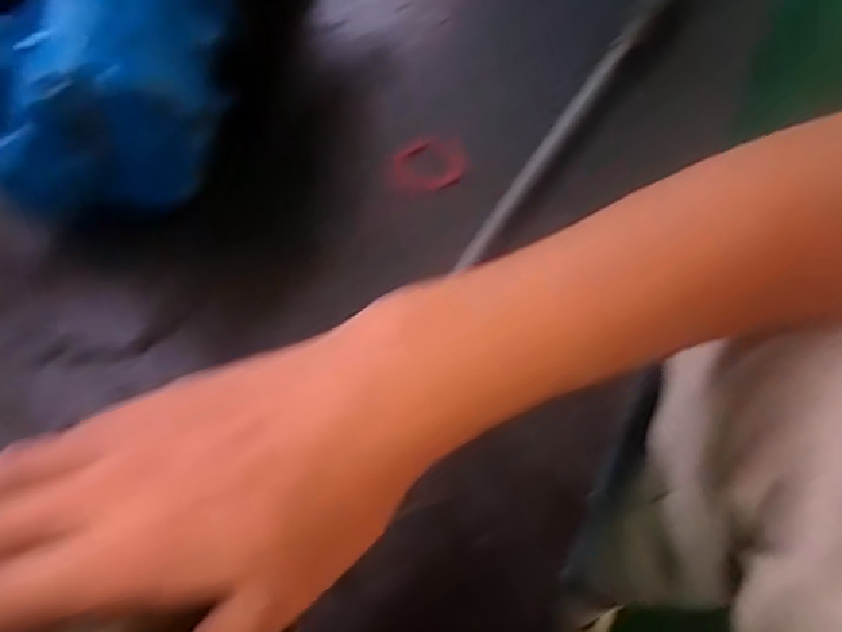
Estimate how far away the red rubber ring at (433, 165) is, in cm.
50.2
